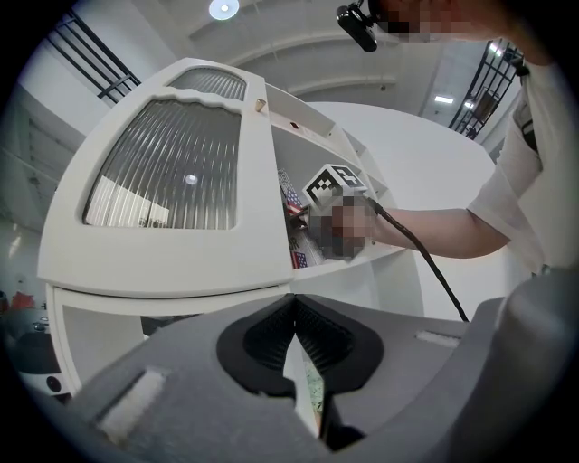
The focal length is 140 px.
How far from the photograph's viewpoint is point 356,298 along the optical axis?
2.169 feet

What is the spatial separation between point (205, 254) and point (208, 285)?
2.8 centimetres

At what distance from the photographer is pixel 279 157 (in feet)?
1.181

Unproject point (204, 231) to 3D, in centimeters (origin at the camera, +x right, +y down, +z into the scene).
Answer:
(-8.2, 0.2, 11.9)

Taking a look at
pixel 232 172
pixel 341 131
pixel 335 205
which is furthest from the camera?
pixel 341 131

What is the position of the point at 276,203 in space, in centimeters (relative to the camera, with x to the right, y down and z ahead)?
(-1.8, -3.4, 17.3)

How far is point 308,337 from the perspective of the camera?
8.7 centimetres

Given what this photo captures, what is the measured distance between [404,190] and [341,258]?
68.0 centimetres

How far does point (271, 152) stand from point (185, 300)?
0.228m

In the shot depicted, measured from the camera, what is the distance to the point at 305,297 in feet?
0.328

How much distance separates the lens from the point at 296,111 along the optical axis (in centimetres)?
48.2

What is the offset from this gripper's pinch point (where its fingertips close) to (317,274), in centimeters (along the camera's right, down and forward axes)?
(3.1, 1.2, 8.3)

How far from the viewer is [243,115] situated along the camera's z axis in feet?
0.666

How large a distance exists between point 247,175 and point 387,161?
0.876 metres

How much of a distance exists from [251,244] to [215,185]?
0.085m

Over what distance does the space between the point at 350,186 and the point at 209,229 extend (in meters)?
0.202

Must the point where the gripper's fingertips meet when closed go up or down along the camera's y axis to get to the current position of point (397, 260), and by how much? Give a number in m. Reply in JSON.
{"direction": "down", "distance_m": 0.105}

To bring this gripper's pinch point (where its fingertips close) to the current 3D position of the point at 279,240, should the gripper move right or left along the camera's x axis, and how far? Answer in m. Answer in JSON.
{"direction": "left", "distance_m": 0.021}

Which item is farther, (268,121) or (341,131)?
(341,131)

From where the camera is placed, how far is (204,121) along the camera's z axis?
166 mm

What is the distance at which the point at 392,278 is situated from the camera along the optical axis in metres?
0.599

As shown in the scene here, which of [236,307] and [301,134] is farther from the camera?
[301,134]

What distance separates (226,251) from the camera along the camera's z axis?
0.124 meters

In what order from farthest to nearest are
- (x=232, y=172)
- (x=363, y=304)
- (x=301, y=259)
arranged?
(x=363, y=304) > (x=301, y=259) > (x=232, y=172)

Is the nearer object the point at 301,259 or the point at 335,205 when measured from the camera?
the point at 335,205

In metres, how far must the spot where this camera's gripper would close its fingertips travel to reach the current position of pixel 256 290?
0.055

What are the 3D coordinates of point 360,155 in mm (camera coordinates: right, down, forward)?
(444, -477, 748)
